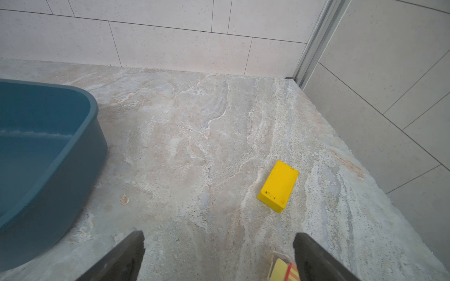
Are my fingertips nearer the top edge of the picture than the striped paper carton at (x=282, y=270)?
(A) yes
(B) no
(A) yes

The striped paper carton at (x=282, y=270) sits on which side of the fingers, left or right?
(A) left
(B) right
(B) right

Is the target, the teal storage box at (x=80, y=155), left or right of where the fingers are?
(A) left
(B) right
(A) left

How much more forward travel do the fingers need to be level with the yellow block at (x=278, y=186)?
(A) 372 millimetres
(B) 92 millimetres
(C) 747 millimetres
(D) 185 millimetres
(B) 92 millimetres

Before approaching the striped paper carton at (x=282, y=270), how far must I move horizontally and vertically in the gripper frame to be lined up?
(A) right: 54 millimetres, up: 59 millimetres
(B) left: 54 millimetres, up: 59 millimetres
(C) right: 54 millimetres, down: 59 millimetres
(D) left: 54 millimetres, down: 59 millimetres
(C) right: 54 millimetres, down: 59 millimetres

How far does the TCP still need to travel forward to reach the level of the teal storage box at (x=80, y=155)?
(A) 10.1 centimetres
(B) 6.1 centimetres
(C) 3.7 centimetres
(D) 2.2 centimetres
(B) 6.1 centimetres

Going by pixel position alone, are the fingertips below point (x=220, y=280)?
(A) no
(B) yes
(A) no

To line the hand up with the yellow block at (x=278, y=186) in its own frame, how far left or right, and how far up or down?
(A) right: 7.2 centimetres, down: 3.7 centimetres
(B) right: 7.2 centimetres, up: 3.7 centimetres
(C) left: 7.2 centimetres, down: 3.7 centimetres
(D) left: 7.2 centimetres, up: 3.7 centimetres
(A) right: 7.2 centimetres, down: 3.7 centimetres

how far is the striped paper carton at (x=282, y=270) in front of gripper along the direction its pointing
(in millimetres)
15 millimetres

